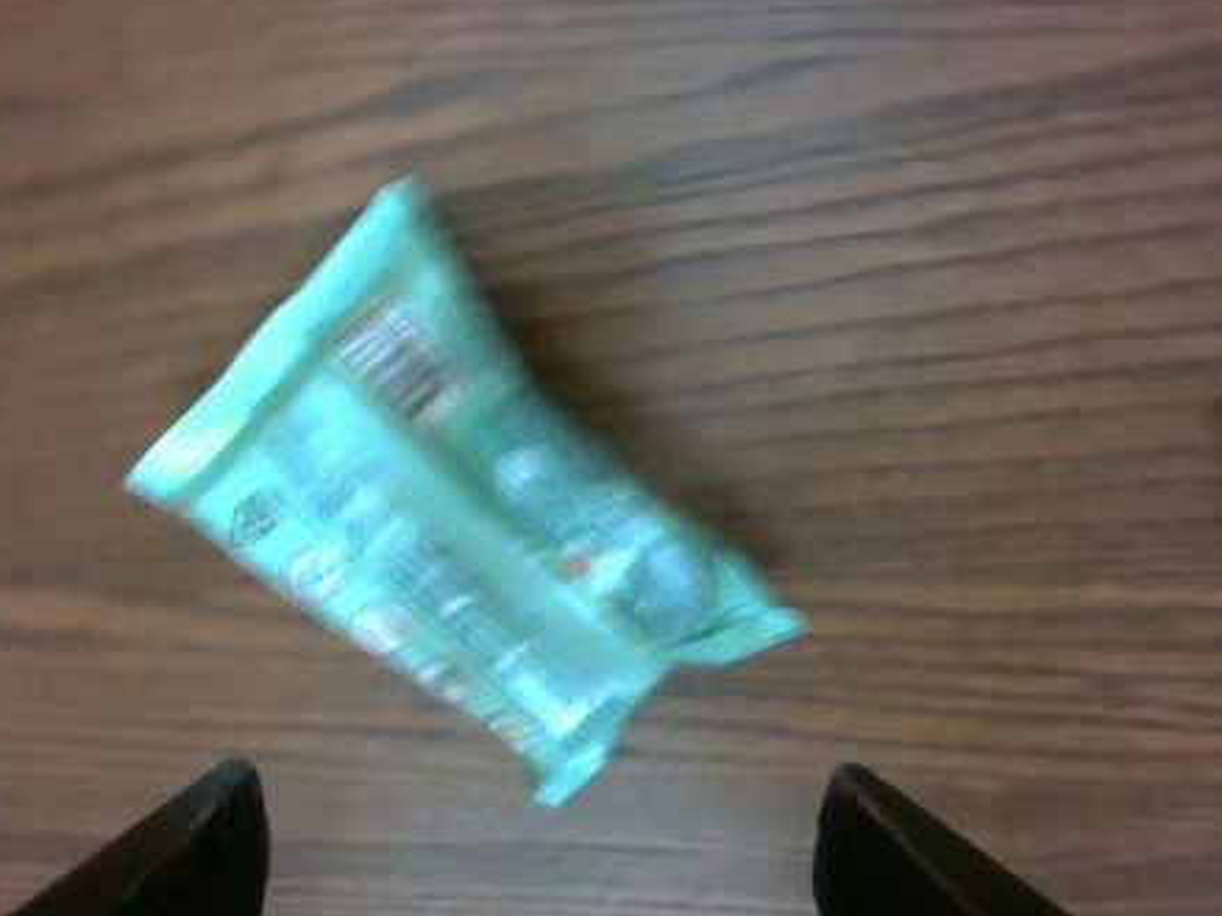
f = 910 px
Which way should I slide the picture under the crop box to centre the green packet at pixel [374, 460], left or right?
Right.
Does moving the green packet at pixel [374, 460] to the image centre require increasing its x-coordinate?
Yes.
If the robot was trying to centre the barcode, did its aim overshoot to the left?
No.
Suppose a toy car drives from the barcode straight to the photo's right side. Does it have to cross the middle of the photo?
Yes.
